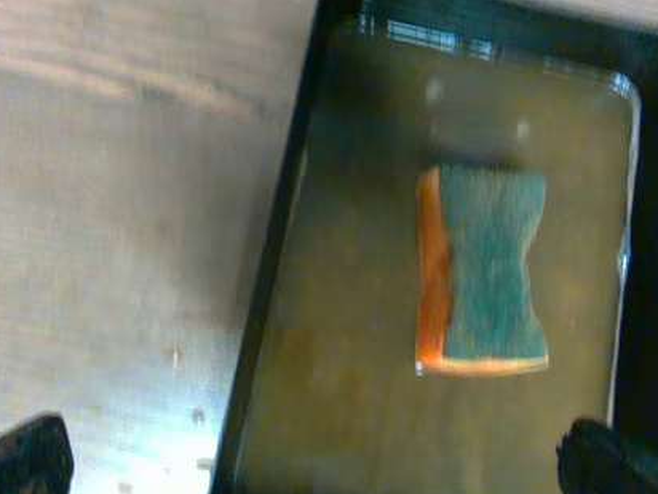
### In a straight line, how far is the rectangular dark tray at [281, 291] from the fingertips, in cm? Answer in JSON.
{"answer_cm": 15.8}

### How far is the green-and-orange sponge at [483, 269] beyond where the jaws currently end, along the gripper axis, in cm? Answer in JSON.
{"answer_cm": 13.5}

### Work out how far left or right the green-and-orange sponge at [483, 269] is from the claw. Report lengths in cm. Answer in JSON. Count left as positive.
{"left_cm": -7.5}

